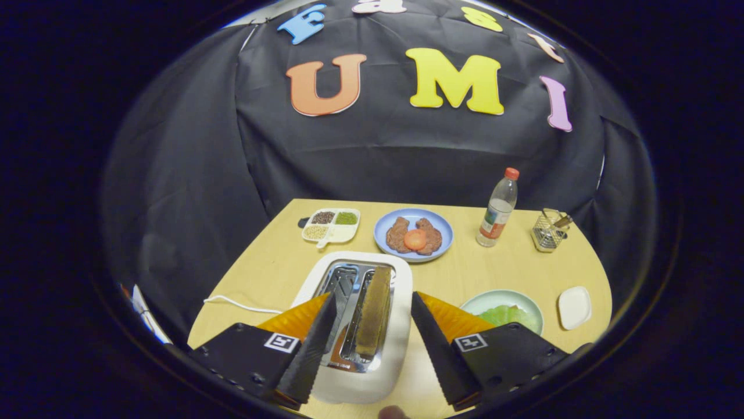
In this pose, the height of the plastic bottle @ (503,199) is 23.1cm.
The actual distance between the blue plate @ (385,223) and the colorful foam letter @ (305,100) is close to 61.1cm.
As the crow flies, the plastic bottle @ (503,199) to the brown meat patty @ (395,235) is 29.2cm.
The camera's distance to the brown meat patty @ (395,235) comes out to 48.8cm.
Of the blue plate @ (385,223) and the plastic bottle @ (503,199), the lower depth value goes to the plastic bottle.
